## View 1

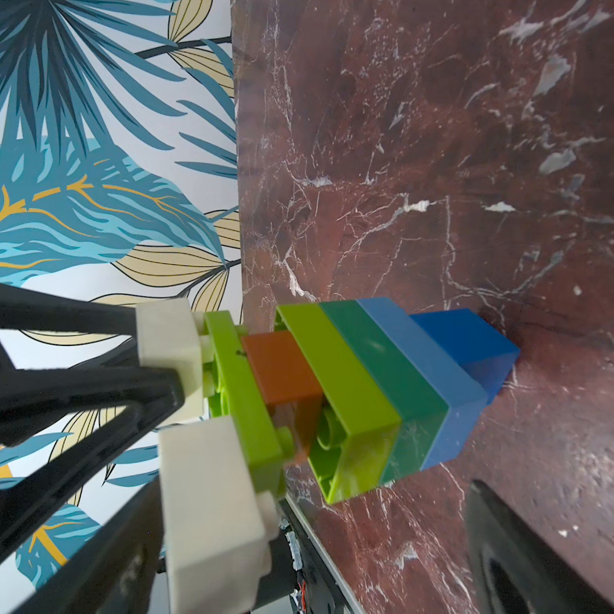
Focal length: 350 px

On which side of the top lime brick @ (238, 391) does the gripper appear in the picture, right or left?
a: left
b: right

b

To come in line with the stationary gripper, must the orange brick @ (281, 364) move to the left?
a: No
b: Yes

a

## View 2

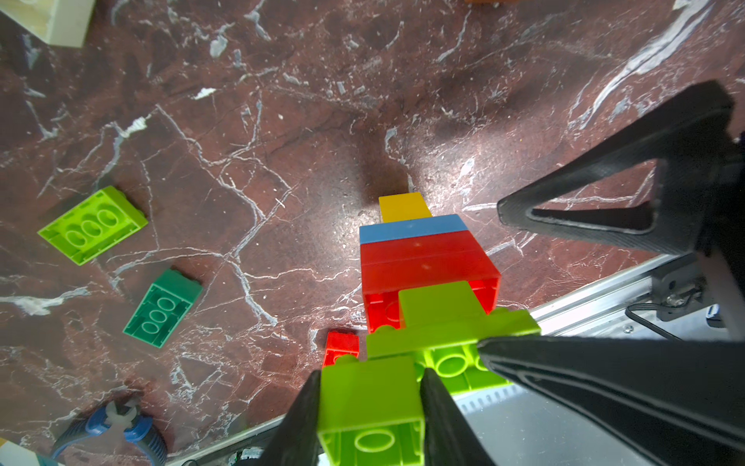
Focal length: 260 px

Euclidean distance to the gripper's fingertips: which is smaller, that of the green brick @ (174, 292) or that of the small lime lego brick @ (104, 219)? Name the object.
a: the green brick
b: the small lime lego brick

a

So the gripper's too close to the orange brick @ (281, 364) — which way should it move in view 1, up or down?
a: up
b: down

b

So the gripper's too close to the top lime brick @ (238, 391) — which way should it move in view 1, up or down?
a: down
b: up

a

